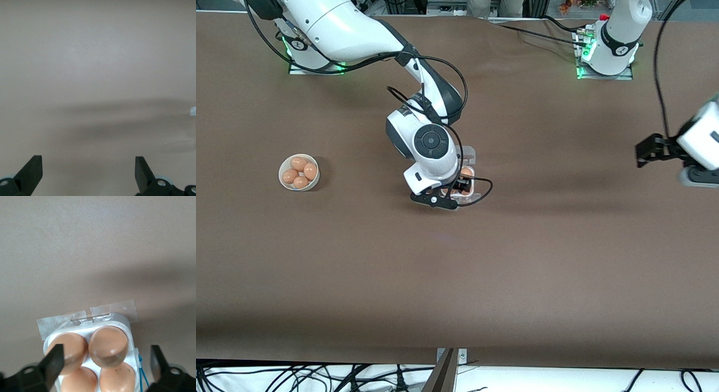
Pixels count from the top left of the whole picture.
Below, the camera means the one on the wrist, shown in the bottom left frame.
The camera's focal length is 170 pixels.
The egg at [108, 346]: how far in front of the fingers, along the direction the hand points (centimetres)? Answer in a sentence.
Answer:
Measured along the approach axis, the fingertips are short of the egg at [108, 346] by 0.6 cm.
